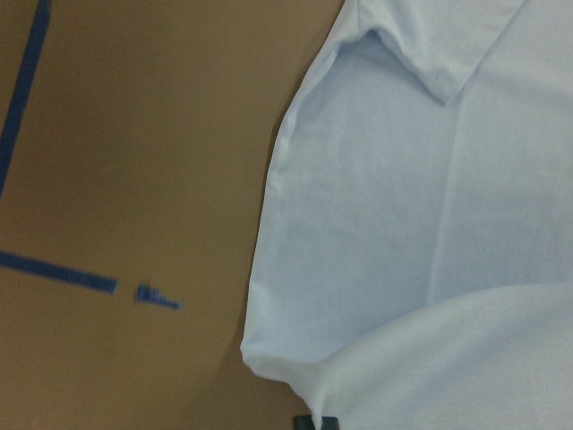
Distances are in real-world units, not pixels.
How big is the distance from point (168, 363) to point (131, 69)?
0.210 meters

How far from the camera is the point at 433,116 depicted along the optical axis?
1.055ft

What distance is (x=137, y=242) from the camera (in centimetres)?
29.5

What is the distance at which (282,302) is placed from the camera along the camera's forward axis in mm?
312

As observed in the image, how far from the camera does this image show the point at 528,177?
0.333 m

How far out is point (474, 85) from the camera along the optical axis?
0.324 m

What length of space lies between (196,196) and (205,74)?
8.7 centimetres

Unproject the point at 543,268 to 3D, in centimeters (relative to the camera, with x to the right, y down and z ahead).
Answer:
(20.8, 4.1, 33.8)

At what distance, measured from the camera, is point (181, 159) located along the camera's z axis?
29.6cm

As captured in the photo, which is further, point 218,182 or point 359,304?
point 359,304

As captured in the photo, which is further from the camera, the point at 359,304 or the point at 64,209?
the point at 359,304

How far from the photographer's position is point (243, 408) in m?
0.311

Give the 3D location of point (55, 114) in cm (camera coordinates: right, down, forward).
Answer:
(-15.8, -7.0, 28.3)

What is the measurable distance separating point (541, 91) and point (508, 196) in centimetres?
8.7

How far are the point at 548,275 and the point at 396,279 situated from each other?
13.0 centimetres

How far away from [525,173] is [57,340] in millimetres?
374

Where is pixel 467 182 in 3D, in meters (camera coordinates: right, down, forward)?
(0.142, -0.028, 0.327)

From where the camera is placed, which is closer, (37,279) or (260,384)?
(37,279)

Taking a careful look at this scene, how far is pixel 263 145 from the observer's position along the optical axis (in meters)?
0.305

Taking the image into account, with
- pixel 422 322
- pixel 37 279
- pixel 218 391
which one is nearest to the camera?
pixel 422 322

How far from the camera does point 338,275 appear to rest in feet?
1.042

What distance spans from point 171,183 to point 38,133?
0.094m

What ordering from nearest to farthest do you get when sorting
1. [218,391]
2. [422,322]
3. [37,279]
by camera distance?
[422,322] < [37,279] < [218,391]
